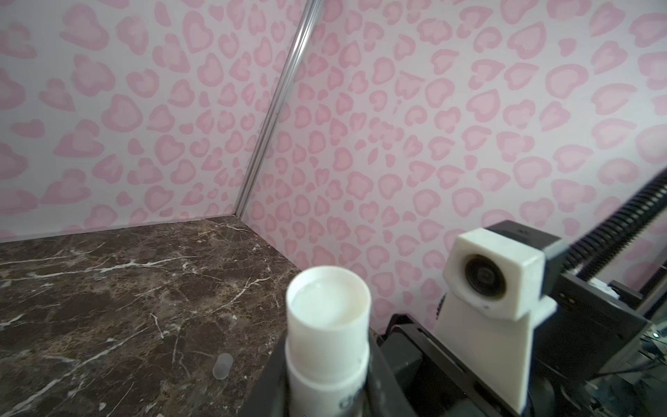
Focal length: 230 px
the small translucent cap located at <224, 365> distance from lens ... 391 mm
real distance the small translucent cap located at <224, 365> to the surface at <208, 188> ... 518 mm
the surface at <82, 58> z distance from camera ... 407 mm
